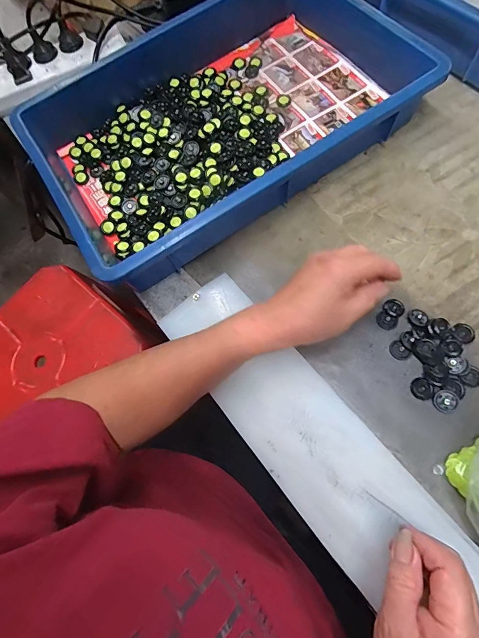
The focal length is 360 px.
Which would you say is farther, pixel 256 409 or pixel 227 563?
pixel 256 409

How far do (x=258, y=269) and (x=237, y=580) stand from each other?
27.4 cm

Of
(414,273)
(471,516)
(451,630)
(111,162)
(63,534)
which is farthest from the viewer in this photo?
(111,162)

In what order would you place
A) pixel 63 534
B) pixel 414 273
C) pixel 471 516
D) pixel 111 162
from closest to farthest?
pixel 63 534 < pixel 471 516 < pixel 414 273 < pixel 111 162

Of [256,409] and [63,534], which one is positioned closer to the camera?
[63,534]

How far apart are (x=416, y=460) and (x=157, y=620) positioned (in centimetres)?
24.2

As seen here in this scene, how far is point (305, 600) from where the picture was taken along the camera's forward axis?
30.9 centimetres

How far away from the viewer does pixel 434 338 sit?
1.148ft

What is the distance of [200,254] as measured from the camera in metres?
0.406

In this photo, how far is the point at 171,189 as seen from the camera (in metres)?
0.416

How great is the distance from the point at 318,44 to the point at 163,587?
609mm

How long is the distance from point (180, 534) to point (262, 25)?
614mm

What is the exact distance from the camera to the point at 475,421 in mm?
330

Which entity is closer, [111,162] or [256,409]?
[256,409]

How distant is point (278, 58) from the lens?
47.3 centimetres

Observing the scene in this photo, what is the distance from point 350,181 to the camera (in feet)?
1.374

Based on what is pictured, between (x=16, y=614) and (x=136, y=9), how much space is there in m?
0.666

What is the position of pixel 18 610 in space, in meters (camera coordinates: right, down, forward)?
(-0.093, 0.122, 0.157)

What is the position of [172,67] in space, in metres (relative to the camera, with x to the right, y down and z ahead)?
(-0.093, -0.348, 0.466)

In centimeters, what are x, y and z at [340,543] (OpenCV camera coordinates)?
(8.2, 18.2, 30.6)

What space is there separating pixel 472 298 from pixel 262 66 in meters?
0.401

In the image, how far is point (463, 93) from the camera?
43.3 cm

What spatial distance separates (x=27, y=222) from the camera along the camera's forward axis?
3.821 feet
